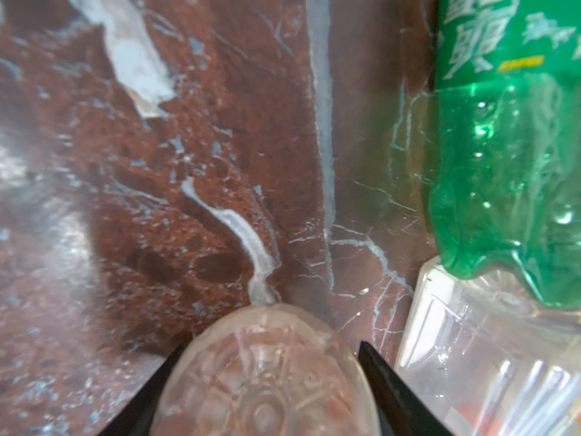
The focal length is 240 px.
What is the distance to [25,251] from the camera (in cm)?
6.1

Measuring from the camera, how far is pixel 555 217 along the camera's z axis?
0.080 meters

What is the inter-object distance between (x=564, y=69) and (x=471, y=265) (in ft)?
0.199

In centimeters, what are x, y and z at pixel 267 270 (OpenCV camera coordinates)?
(-1.0, 1.9, 9.6)

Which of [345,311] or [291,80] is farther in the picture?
[345,311]

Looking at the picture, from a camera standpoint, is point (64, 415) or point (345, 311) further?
point (345, 311)

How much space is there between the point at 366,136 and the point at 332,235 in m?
0.038

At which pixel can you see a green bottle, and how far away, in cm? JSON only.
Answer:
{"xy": [530, 169], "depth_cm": 7.9}

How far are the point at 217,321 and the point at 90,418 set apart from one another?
57mm

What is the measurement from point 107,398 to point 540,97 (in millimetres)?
168

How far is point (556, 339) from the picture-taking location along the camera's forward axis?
0.084 meters

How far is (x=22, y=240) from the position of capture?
0.198 ft

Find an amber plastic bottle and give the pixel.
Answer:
(267,386)

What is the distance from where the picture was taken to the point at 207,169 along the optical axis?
0.242ft

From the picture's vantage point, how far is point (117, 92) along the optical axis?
0.058 meters

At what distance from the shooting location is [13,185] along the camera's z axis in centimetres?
5.6

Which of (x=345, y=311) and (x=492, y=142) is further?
(x=345, y=311)

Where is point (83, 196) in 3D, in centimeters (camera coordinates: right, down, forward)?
(-5.7, -0.5, 6.3)

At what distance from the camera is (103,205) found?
0.065 meters
